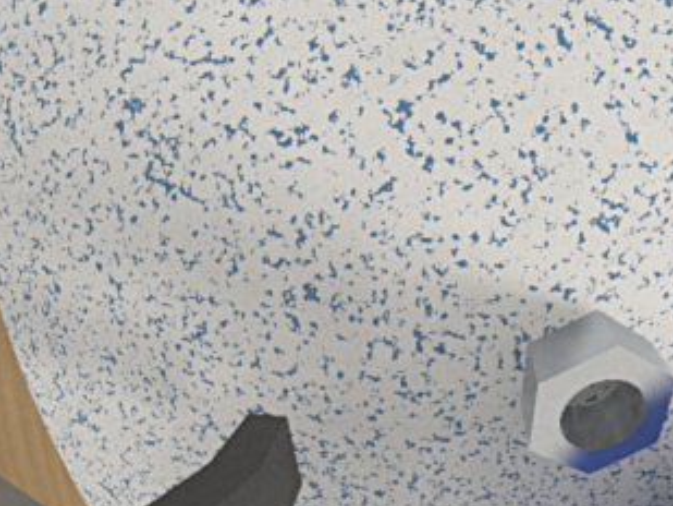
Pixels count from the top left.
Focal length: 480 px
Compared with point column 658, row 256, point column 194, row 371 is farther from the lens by 3.7 cm.
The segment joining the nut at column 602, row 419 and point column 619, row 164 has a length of 6.2 cm.
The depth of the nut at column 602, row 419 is 9.9 cm.
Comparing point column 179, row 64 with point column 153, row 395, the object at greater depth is point column 153, row 395.
